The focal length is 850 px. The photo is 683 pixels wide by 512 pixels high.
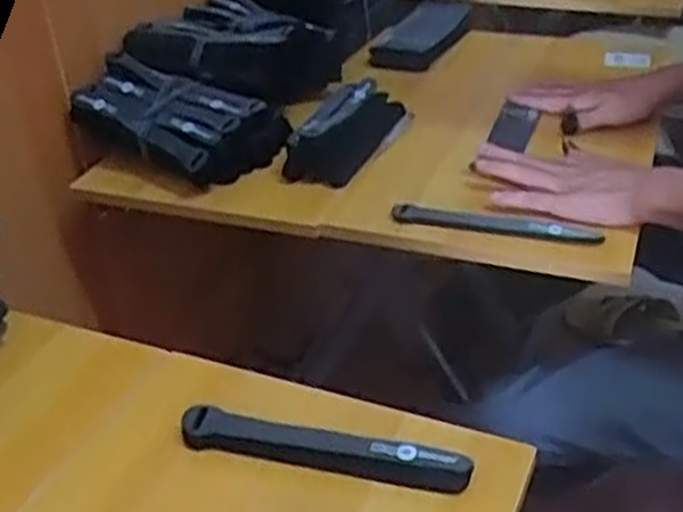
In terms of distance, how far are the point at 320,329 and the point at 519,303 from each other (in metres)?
0.321

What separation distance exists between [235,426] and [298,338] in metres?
0.798

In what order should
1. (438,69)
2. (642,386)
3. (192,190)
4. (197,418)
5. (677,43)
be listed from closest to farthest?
(197,418) < (642,386) < (192,190) < (438,69) < (677,43)

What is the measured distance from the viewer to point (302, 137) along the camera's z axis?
0.890 meters

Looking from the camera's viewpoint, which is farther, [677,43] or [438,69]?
[677,43]

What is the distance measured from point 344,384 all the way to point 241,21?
2.055 feet

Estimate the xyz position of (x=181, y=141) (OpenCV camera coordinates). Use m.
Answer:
(-0.165, -0.118, 0.878)

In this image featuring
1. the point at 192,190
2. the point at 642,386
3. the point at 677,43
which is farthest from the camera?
the point at 677,43

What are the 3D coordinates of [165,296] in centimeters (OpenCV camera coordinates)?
(-27.9, 6.4, 135.6)

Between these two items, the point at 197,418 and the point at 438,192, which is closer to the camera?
the point at 197,418

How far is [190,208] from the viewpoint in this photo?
0.888m

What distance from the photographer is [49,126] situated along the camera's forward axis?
0.962 m

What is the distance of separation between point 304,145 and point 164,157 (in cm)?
14.8

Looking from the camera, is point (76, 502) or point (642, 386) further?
point (642, 386)

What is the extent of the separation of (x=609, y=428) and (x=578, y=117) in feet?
1.238

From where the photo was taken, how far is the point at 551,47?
1198mm

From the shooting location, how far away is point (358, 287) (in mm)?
1312

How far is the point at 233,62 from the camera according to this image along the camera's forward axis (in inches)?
37.85

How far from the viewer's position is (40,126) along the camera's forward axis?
0.960m

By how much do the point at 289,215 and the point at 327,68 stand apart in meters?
0.307

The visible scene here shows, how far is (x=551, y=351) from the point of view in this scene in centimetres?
143.0

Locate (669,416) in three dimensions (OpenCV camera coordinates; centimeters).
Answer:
(31.1, 15.3, 80.0)

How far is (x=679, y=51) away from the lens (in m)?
1.281
